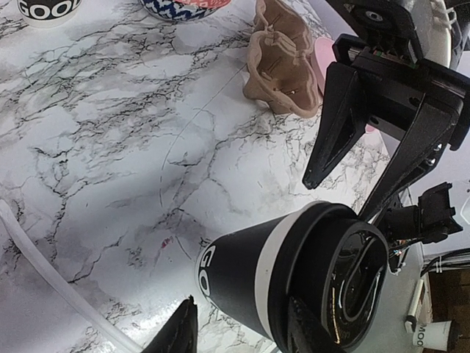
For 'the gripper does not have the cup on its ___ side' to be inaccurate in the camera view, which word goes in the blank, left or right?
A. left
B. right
A. left
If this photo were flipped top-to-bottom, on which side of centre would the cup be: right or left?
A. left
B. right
A. left
